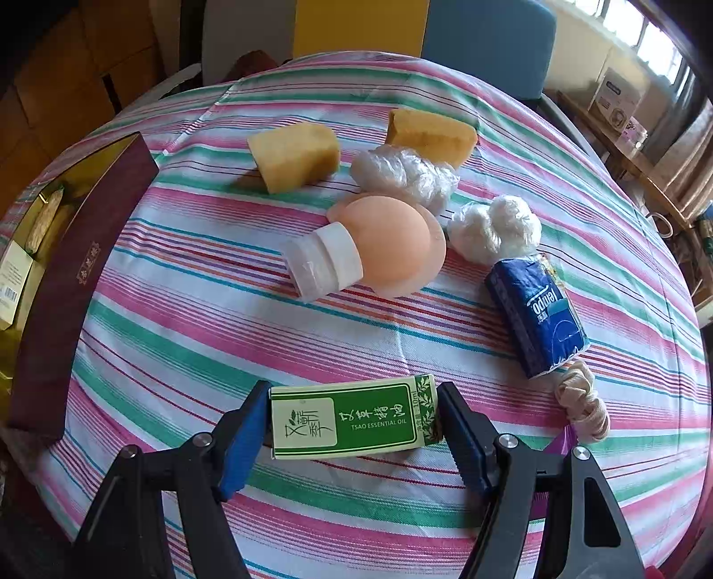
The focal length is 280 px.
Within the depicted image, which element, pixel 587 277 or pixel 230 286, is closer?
pixel 230 286

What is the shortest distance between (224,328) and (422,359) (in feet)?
0.371

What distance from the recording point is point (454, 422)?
0.092 m

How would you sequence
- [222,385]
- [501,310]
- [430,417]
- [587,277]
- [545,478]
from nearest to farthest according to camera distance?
1. [545,478]
2. [430,417]
3. [222,385]
4. [501,310]
5. [587,277]

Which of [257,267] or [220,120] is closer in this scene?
[257,267]

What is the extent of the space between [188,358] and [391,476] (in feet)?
0.415

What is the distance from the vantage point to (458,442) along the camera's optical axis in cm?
8.7

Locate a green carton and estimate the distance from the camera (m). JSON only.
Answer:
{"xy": [354, 417], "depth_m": 0.105}

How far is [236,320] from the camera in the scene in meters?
0.147

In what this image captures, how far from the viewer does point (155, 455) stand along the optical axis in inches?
2.46

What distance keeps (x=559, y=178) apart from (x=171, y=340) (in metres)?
0.421

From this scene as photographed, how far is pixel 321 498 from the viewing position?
110 millimetres

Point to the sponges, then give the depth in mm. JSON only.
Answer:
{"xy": [297, 156], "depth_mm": 165}

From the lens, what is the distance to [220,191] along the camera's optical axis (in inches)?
7.50

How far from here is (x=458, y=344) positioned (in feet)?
0.493

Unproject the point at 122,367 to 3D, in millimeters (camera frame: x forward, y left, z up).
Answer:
(125, 148, -36)

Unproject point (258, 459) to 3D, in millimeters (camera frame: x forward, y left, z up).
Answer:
(116, 48, -74)

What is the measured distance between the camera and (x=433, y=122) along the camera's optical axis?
6.25 inches

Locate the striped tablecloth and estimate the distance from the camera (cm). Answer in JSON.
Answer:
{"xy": [201, 334], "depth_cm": 14.1}

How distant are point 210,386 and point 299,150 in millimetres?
162
